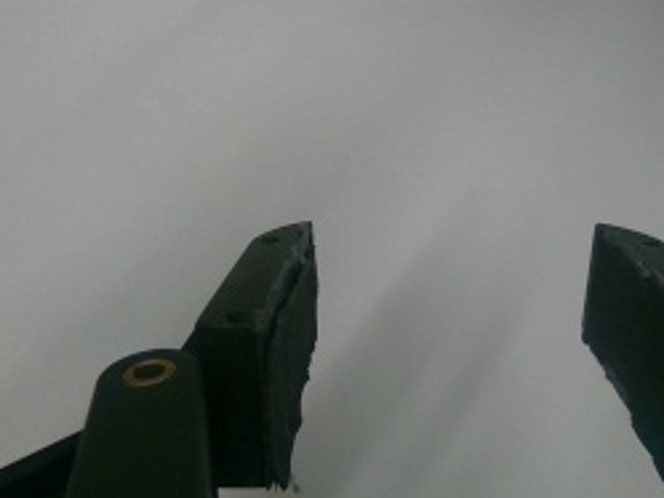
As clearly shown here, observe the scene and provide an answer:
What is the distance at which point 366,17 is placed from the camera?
240 millimetres

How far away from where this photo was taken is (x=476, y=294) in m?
0.19

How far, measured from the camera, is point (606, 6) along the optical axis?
24.3 centimetres

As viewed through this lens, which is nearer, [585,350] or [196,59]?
[585,350]

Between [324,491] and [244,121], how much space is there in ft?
0.43

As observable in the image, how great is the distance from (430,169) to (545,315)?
0.218 ft

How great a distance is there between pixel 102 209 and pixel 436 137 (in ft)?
0.39

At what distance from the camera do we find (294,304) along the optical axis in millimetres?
88

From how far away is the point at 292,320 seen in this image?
0.09 m

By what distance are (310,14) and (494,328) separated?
0.488 feet

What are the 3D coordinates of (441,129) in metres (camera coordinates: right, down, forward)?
(0.042, -0.046, 0.217)

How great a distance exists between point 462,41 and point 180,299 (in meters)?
0.15

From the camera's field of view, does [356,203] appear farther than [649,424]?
Yes

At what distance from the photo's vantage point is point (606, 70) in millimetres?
228

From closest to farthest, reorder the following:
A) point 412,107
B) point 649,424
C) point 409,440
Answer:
point 649,424
point 409,440
point 412,107

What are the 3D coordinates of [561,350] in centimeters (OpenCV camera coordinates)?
(7.5, 3.3, 18.2)

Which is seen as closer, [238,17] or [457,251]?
[457,251]

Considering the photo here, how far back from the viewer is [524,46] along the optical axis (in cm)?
23.3

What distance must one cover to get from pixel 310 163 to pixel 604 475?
0.14 metres

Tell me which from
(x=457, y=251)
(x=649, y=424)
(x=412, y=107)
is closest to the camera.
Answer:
(x=649, y=424)

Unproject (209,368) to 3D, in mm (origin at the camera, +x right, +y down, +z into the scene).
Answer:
(-15, 15, 76)

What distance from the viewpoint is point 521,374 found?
0.18 metres

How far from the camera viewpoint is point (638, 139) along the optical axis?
0.21 metres
